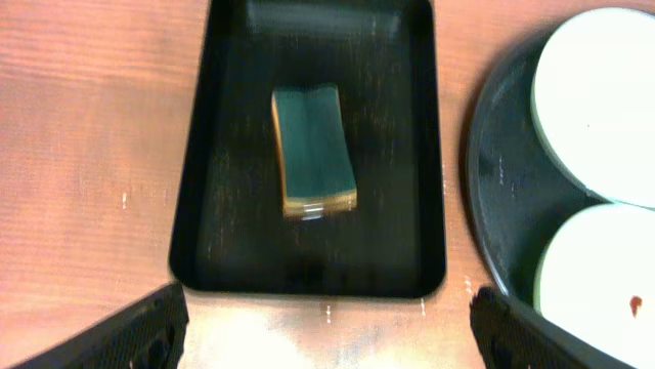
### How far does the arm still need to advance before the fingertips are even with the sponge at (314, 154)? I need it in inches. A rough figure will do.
Roughly 7in.

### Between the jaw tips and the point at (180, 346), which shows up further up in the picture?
The jaw tips.

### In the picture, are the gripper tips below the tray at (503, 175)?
Yes.

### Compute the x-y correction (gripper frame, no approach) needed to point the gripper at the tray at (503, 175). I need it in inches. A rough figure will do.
6in to the right, then 2in down.

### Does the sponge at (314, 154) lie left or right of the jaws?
Left.

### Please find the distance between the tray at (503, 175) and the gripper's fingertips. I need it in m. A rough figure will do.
Roughly 0.25m.

